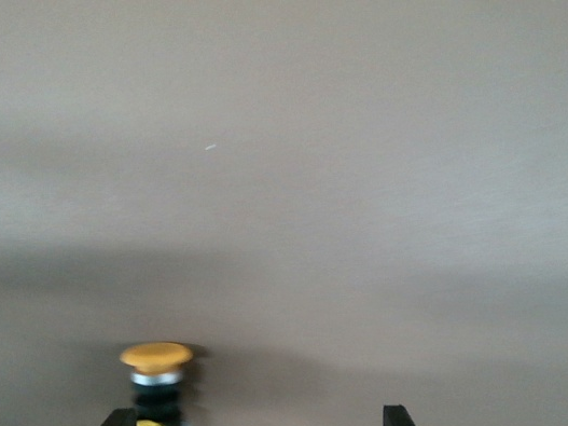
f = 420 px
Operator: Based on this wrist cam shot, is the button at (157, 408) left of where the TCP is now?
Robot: yes
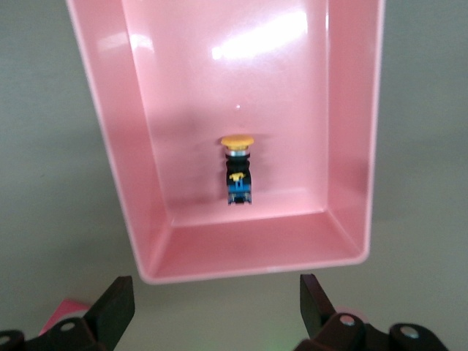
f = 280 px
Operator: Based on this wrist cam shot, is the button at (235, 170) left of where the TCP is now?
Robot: no
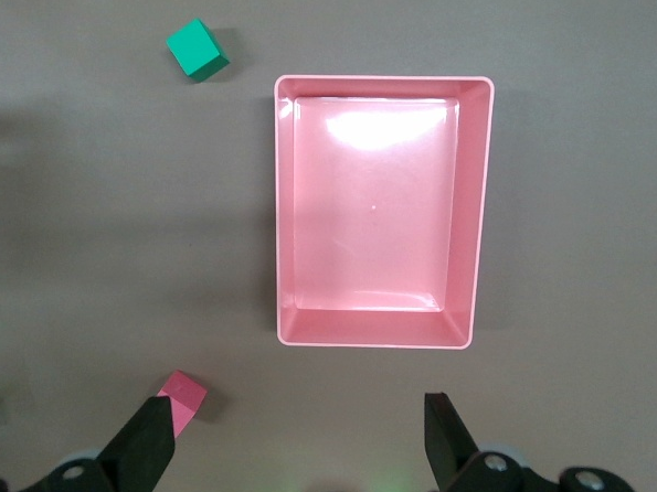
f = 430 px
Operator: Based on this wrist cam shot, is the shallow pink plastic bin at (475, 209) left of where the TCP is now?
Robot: no
